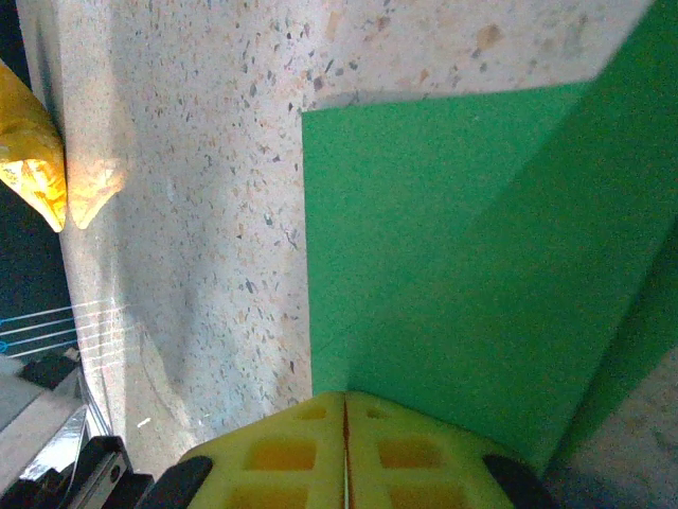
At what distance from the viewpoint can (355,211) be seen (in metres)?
0.09

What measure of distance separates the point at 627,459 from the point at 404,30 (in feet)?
0.24

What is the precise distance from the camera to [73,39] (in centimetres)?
27.4

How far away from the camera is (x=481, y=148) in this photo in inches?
2.46

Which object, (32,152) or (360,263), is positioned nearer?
(360,263)

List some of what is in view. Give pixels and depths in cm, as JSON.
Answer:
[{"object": "sheet", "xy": [445, 266], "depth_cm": 7.1}]

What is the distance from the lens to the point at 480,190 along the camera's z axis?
64mm

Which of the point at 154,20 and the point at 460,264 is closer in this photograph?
the point at 460,264

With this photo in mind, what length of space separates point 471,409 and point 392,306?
0.076ft

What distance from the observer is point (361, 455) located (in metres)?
0.06

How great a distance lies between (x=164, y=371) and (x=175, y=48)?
0.552 feet

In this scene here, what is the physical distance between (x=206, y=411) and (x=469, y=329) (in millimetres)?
157

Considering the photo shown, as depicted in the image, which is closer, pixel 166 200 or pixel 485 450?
pixel 485 450

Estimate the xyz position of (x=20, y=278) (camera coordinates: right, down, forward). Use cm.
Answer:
(-45.2, 2.8, 57.9)

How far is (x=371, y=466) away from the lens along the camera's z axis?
2.40 inches

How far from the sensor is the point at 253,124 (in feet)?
0.37

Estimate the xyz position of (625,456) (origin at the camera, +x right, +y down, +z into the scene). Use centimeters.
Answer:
(3.8, 2.7, 5.5)

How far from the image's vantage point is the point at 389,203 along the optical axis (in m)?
0.08
